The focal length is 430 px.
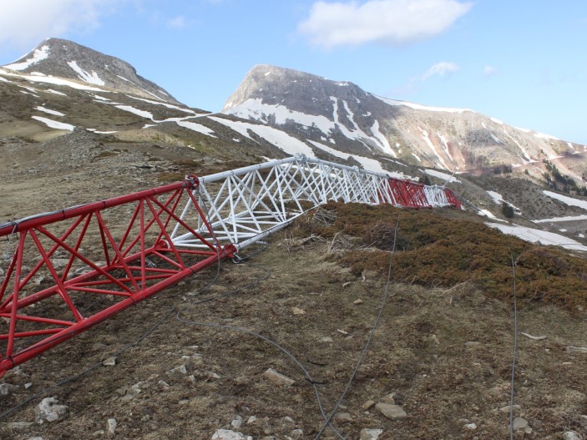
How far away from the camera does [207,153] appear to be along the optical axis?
41.7 m

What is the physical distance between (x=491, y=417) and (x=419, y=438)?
98 cm

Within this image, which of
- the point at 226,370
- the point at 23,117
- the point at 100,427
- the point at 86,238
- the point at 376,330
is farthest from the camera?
the point at 23,117

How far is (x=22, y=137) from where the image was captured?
40.8 m

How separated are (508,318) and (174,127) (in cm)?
5068

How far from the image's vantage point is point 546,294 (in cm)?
890

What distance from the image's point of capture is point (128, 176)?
77.1ft

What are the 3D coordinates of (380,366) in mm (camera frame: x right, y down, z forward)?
(1245, 2112, 6451)

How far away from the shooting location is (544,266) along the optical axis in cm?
1074

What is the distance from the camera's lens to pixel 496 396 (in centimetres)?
571

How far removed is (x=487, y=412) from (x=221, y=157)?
3653cm

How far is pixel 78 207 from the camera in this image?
7.74 metres

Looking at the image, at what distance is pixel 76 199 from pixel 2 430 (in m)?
15.2

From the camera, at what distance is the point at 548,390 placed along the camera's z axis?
5.82 m

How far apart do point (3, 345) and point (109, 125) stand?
52.9m

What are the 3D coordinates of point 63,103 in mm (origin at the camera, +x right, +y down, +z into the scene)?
(-37312, -18921, 67501)

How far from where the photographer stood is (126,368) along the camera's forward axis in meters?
6.11

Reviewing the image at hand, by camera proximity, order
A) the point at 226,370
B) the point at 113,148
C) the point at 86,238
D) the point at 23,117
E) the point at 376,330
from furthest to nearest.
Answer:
the point at 23,117, the point at 113,148, the point at 86,238, the point at 376,330, the point at 226,370

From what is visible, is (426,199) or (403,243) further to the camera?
(426,199)

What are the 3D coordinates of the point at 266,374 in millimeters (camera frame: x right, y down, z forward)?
(-378, 2128, 6043)

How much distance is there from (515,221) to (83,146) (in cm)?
4569

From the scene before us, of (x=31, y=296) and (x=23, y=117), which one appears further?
(x=23, y=117)
